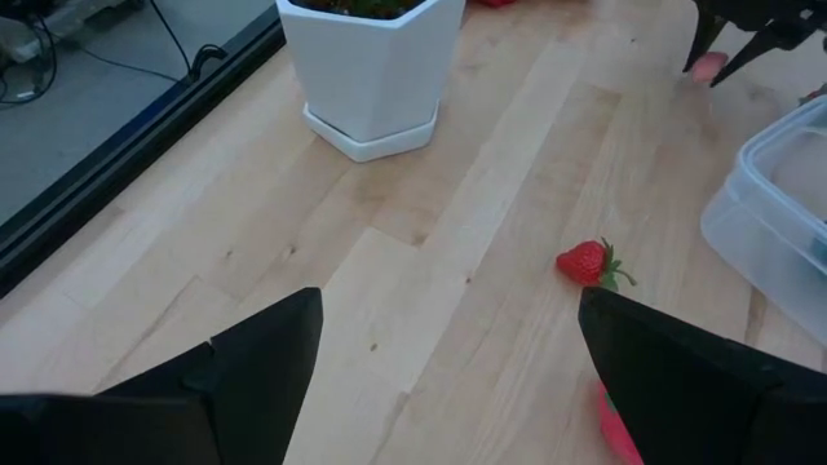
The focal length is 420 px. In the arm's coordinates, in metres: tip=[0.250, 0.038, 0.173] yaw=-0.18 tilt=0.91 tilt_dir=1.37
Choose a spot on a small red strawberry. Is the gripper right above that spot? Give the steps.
Small red strawberry: at (587, 264)
Going straight down, the gripper lands at: (427, 419)
Error right in the image ≈ 0.116 m
Error up in the image ≈ 0.100 m
Image right, in the arm's axes = (cos(yaw), sin(yaw)) = (cos(-0.18), sin(-0.18)) = (0.984, -0.179)
Image up, in the arm's axes = (-sin(yaw), cos(yaw)) = (0.179, 0.984)
Move = error right × image right + error up × image up = 0.116 × (0.984, -0.179) + 0.100 × (0.179, 0.984) = (0.132, 0.078) m
Target = tip + move = (0.250, 0.038) + (0.132, 0.078) = (0.382, 0.116) m
Distance to move = √(0.132² + 0.078²) = 0.153 m
Lined up (within 0.02 m)? 0.153 ≥ 0.02, so no
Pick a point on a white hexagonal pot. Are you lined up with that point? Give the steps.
White hexagonal pot: at (371, 63)
Going straight down, the gripper lands at: (427, 419)
Error right in the image ≈ -0.040 m
Error up in the image ≈ 0.206 m
Image right, in the arm's axes = (cos(yaw), sin(yaw)) = (cos(-0.18), sin(-0.18)) = (0.984, -0.179)
Image up, in the arm's axes = (-sin(yaw), cos(yaw)) = (0.179, 0.984)
Move = error right × image right + error up × image up = -0.040 × (0.984, -0.179) + 0.206 × (0.179, 0.984) = (-0.002, 0.210) m
Target = tip + move = (0.250, 0.038) + (-0.002, 0.210) = (0.248, 0.248) m
Distance to move = √((-0.002)² + 0.210²) = 0.210 m
Lined up (within 0.02 m)? 0.210 ≥ 0.02, so no
